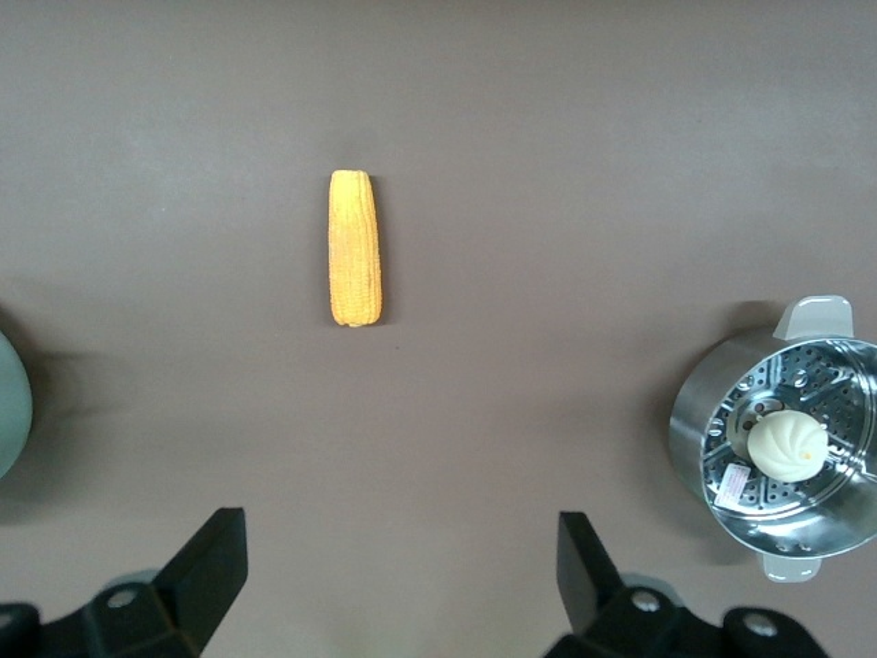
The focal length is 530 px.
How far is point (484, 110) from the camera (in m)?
0.54
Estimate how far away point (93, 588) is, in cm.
63.4
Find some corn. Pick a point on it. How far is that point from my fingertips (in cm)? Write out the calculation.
Where the fingertips would meet: at (407, 524), depth: about 16.4 cm
Corn: at (354, 259), depth: about 51.7 cm
Ahead = object depth - fingertip depth = 51.7 - 16.4 = 35.3 cm
Right of the fingertips: about -7.5 cm
Down from the fingertips: about -12.9 cm
Total distance = sqrt(ahead^2 + right^2 + down^2) = sqrt(35.3^2 + (-7.5)^2 + (-12.9)^2) = 38.3 cm
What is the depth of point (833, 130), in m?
0.55
